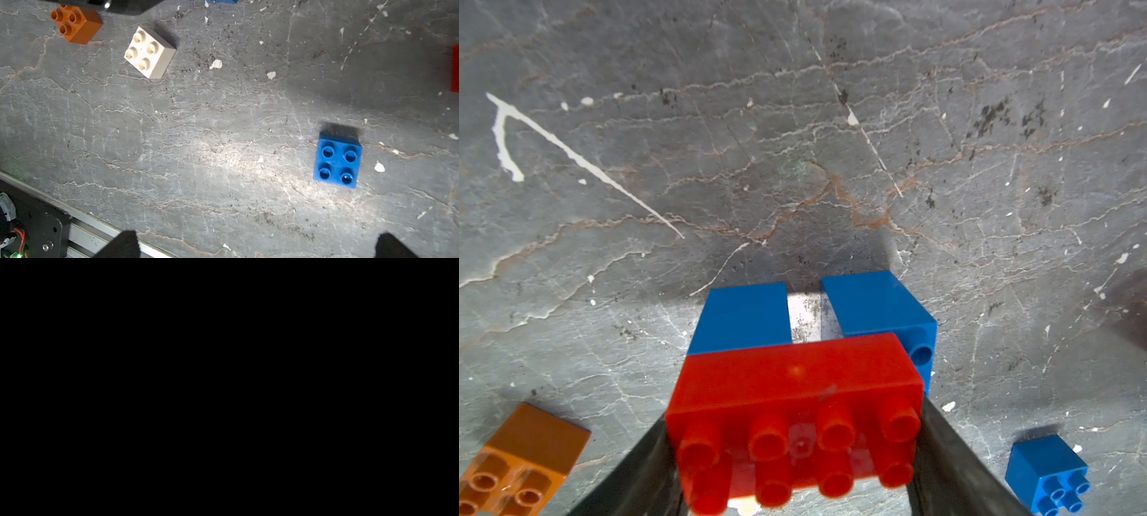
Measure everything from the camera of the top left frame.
Q: farther from camera: the bench at column 188, row 121 or the loose blue brick at column 337, row 161?
A. the loose blue brick B. the bench
A: B. the bench
Q: Verify: width of the loose blue brick at column 337, row 161 > 7 centimeters?
A. No B. Yes
A: A. No
Q: Give me the direct distance from the bench at column 188, row 121 to the loose blue brick at column 337, row 161.
A. 22.0 centimeters B. 34.8 centimeters C. 13.9 centimeters D. 55.1 centimeters
A: C. 13.9 centimeters
